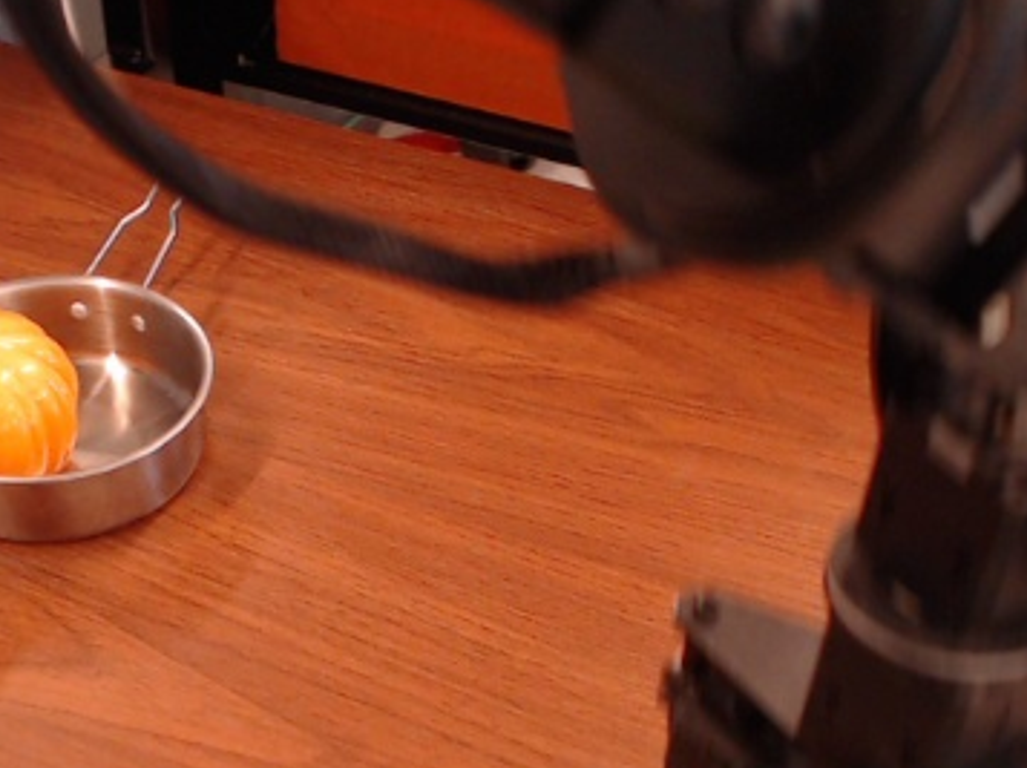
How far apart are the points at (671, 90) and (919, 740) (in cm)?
16.4
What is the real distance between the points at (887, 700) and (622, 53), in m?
0.168
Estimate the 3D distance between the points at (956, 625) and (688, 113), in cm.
13.4
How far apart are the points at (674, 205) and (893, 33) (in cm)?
2.6
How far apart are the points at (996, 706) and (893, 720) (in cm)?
1.7
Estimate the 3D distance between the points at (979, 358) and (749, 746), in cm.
14.1
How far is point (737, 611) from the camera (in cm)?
33.7
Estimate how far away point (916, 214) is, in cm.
19.2
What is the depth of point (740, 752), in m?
0.336
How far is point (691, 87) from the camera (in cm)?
15.6
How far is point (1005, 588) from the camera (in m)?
0.260
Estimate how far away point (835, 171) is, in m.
0.166
